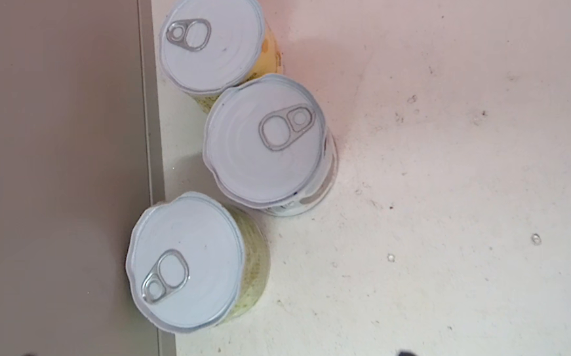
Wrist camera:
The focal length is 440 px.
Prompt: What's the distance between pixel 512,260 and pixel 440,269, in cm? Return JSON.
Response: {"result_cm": 3.8}

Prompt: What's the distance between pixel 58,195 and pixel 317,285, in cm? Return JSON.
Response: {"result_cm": 17.0}

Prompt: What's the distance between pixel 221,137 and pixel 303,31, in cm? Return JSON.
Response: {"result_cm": 11.7}

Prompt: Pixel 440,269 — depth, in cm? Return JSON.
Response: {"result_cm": 28.9}

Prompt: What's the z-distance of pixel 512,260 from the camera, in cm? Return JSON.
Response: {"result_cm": 28.3}

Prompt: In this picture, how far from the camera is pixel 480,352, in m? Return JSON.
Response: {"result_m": 0.279}

